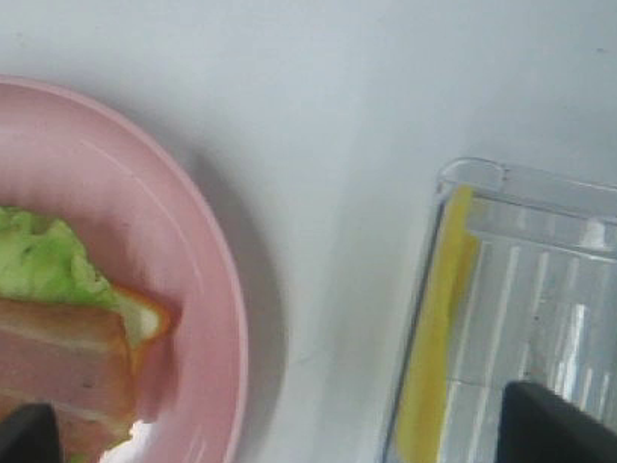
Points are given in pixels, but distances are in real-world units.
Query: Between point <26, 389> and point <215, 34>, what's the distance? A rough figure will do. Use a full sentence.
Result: The actual distance between point <26, 389> and point <215, 34> is close to 15 cm.
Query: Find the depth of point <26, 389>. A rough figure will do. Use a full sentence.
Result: As far as I can tell, point <26, 389> is 25 cm from the camera.
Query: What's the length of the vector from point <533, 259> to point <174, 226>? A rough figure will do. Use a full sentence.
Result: The distance separating point <533, 259> and point <174, 226> is roughly 13 cm.
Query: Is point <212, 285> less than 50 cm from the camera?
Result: Yes
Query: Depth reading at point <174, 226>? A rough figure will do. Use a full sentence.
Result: Point <174, 226> is at a depth of 28 cm.
